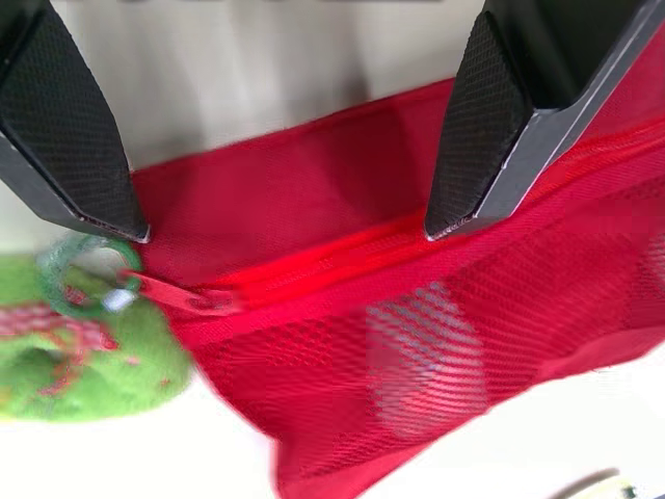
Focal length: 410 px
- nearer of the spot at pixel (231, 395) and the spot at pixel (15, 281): the spot at pixel (15, 281)
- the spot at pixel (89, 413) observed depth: 123 millimeters
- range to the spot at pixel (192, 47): 93 millimeters
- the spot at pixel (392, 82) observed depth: 105 millimeters
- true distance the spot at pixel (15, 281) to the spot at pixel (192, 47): 73 millimeters
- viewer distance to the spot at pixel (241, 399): 130 millimeters
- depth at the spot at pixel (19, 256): 102 millimeters
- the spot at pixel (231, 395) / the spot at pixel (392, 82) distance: 104 millimeters
